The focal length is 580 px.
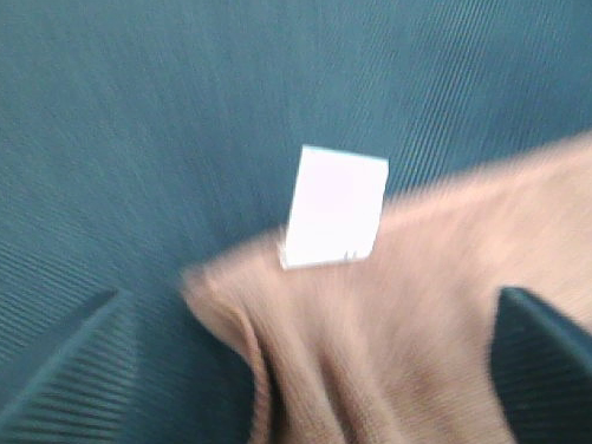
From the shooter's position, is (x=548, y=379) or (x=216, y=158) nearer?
(x=548, y=379)

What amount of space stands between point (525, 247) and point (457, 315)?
0.04 meters

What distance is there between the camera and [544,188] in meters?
0.22

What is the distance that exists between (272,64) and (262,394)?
142 mm

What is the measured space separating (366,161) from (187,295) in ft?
0.28

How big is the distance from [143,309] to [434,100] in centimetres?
14.4

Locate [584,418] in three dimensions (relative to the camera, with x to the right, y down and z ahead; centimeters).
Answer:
(4.2, 2.9, 8.7)

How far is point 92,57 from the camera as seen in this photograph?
0.27 metres

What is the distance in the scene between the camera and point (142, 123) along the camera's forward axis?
248 mm

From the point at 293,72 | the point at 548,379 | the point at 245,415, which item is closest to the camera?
the point at 548,379

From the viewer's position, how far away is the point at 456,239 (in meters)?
0.21

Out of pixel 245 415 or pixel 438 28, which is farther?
pixel 438 28

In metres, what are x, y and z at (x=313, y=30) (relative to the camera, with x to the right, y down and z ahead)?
(0.008, -0.090, 0.266)

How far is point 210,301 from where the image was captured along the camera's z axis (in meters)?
0.21

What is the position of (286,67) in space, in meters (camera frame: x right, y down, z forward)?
(-0.004, -0.069, 0.257)

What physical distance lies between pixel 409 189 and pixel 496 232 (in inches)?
1.41

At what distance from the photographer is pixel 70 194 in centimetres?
23.4

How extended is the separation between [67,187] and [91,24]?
9.0cm

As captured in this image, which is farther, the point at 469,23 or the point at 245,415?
the point at 469,23

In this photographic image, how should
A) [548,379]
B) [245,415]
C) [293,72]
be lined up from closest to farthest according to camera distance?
1. [548,379]
2. [245,415]
3. [293,72]

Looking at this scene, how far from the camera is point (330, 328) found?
0.669 ft

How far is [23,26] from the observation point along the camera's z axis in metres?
0.28

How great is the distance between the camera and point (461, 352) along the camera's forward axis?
0.648ft
